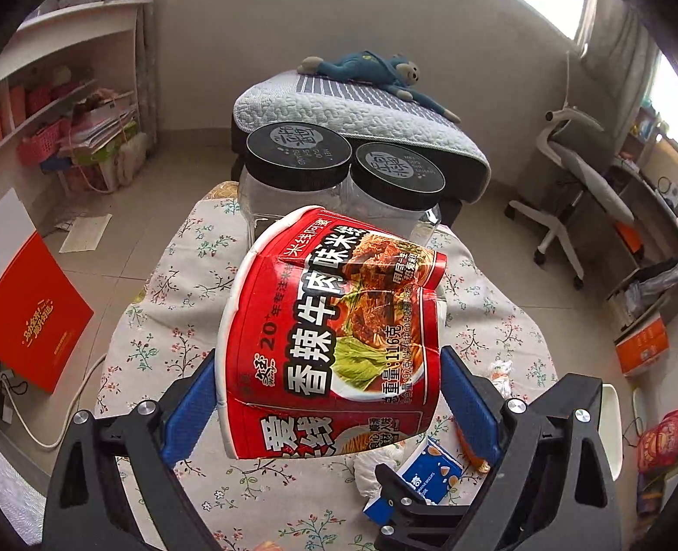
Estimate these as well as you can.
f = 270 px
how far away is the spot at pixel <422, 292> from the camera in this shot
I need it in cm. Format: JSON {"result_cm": 10.7}
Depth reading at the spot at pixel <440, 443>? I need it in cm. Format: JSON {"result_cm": 22.4}
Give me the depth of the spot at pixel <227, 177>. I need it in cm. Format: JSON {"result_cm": 84.9}
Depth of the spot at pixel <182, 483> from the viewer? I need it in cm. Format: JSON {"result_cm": 15.1}
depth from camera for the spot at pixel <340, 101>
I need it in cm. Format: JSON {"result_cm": 45.1}
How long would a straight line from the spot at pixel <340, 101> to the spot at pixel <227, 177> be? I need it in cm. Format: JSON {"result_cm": 56.3}
